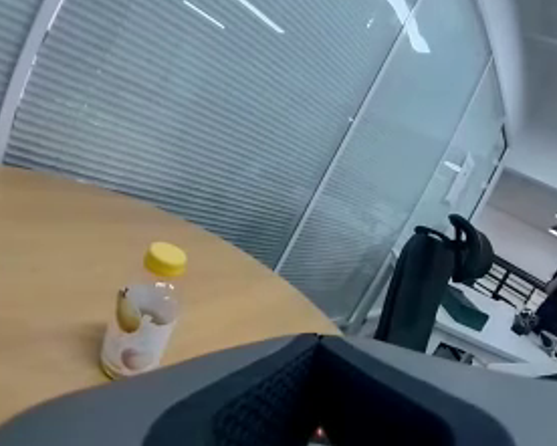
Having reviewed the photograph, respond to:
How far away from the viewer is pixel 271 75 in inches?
36.47

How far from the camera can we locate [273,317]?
627 millimetres

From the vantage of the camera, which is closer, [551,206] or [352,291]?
[352,291]

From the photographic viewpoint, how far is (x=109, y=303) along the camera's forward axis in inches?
17.48

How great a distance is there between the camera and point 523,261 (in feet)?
11.72

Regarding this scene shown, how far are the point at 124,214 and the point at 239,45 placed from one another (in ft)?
1.87

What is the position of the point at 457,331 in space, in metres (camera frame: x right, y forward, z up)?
(0.675, 1.038, -0.441)

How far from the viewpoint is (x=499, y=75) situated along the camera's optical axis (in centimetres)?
196.9

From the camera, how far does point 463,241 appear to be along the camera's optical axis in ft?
2.22

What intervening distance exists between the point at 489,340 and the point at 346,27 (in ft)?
4.46

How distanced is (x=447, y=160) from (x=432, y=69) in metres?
0.91

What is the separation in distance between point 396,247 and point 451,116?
3.489 ft

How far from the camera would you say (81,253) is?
1.680 feet

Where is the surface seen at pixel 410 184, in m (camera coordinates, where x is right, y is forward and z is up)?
(0.877, 1.892, 0.247)

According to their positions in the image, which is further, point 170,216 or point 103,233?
point 170,216

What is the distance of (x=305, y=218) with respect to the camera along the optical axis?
4.573 ft

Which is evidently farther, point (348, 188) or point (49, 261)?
point (348, 188)

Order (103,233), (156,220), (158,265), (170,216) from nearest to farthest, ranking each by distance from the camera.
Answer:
1. (158,265)
2. (103,233)
3. (156,220)
4. (170,216)

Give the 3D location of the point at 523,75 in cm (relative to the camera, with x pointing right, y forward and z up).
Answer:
(264.7, 243.4, 157.1)

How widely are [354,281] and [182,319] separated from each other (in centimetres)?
173.3

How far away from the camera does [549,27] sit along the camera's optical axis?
215.6 cm

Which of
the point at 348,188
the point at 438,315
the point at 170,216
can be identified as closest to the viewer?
the point at 170,216

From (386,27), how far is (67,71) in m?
1.18
